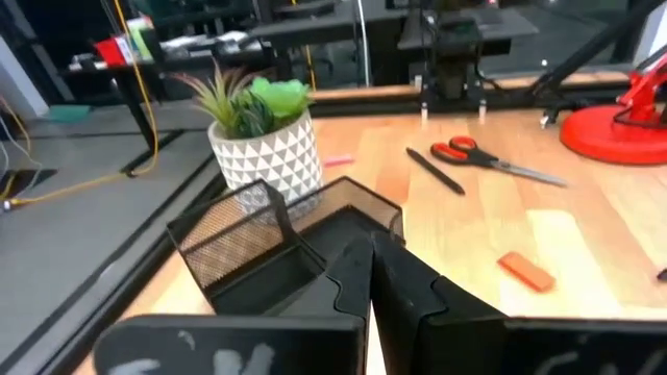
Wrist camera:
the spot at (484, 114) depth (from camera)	0.62 m
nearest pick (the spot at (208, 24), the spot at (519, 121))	the spot at (519, 121)
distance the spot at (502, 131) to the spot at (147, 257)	0.57 m
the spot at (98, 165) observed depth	2.79 m
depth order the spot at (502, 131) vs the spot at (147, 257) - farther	the spot at (502, 131)
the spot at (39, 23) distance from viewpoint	3.32 m
